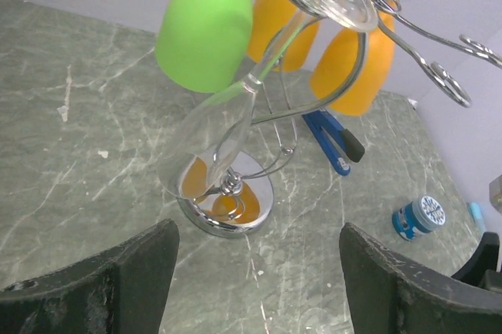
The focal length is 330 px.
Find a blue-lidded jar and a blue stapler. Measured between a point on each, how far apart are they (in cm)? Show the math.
Blue-lidded jar: at (418, 218), depth ≈ 58.4 cm
Blue stapler: at (324, 124), depth ≈ 63.4 cm
Offset across the image ≈ 23.6 cm
Depth offset = 63.4 - 58.4 = 5.0 cm
Total distance = sqrt(offset across the image^2 + depth offset^2) = sqrt(23.6^2 + 5.0^2) = 24.1 cm
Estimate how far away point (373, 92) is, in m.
0.384
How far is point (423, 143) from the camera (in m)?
0.846
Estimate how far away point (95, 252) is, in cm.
36.7
